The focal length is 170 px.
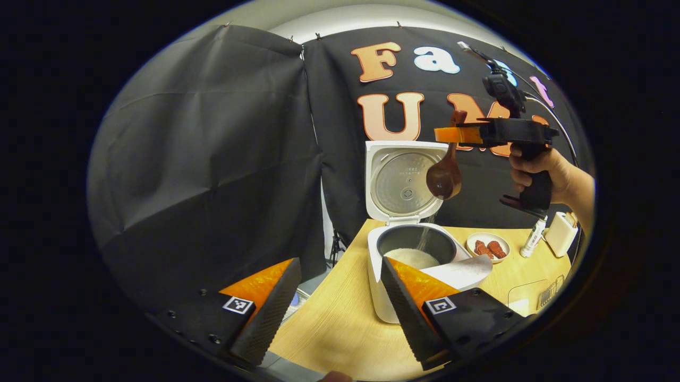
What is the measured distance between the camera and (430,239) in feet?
1.415

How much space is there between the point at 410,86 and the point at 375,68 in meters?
0.228

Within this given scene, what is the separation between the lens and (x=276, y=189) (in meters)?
0.724

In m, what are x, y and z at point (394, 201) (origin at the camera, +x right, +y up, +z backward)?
(0.158, -0.031, -0.457)

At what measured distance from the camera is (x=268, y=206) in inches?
26.98

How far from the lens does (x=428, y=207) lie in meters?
0.456

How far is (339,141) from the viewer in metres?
0.925

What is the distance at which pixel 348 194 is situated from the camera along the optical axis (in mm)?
1030

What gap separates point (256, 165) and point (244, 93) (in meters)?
0.353

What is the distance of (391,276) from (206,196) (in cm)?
56.8

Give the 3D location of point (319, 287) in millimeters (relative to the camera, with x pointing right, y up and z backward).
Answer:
(-56, -314, -416)

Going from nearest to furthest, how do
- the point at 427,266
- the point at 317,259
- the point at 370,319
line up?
the point at 370,319, the point at 427,266, the point at 317,259

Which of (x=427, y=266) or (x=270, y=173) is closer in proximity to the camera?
(x=427, y=266)

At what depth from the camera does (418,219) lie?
1.556 feet

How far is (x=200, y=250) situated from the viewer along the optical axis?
40.1cm

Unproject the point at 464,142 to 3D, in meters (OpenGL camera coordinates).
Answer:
(0.182, 0.081, -0.186)

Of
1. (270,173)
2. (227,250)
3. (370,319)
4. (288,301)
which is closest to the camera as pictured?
(288,301)

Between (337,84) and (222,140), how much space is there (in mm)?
721

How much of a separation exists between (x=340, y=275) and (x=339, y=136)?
0.789 meters

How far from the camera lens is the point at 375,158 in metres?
0.393

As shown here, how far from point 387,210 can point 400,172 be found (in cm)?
13.0

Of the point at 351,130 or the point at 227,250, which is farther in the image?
the point at 351,130

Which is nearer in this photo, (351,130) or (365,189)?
(365,189)
